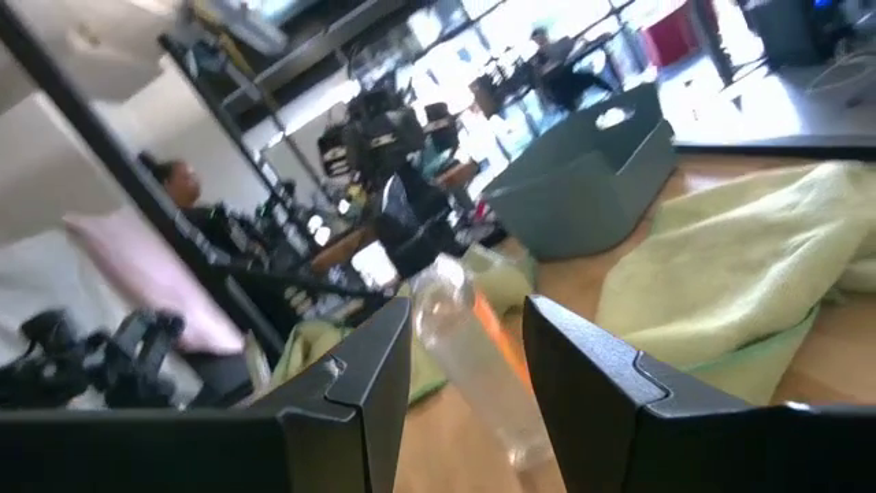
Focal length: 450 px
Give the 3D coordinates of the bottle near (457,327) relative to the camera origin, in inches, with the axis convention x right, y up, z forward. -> (0.6, -2.1, 11.2)
